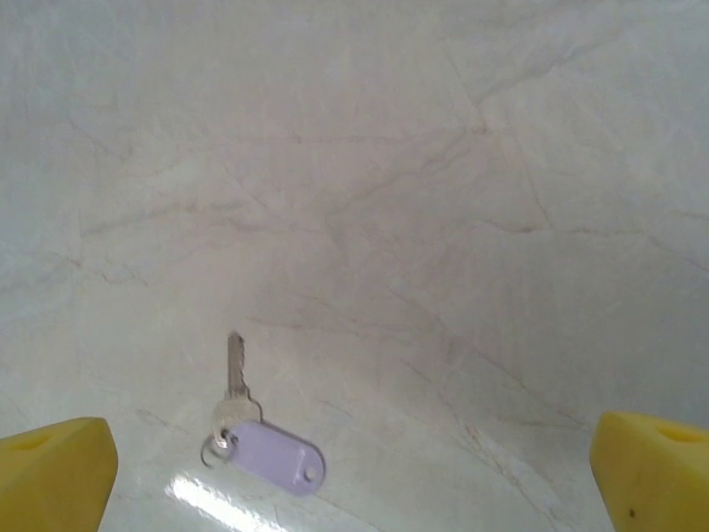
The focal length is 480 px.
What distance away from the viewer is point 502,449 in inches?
7.71

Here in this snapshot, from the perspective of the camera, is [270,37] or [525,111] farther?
[270,37]

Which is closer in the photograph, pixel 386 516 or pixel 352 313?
pixel 386 516

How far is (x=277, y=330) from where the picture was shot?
0.763ft

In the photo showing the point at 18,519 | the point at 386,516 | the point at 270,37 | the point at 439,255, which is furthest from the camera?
the point at 270,37

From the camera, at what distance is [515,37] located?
0.795 ft

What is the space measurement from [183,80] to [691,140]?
272mm

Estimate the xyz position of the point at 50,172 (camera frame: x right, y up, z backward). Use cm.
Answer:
(-19.4, 6.0, -29.7)

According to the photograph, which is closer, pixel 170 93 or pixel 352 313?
pixel 352 313

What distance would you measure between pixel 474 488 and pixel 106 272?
0.220m

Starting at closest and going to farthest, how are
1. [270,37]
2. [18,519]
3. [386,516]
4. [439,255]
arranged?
[18,519], [386,516], [439,255], [270,37]

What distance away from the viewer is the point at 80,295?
0.267 meters

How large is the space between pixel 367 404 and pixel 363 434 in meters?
0.013

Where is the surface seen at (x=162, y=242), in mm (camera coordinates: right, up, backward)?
(-107, 13, -262)

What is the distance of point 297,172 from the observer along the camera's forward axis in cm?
25.3

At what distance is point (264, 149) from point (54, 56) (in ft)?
0.626

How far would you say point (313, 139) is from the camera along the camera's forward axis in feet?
0.839

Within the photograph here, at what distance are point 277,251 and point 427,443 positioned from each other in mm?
115

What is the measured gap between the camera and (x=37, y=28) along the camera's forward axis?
0.337 meters

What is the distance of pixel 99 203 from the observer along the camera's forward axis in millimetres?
280

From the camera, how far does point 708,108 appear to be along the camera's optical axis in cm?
21.1

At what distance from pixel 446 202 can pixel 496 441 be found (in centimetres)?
10.8

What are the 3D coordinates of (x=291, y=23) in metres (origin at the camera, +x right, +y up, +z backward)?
(-0.038, 0.144, -0.280)
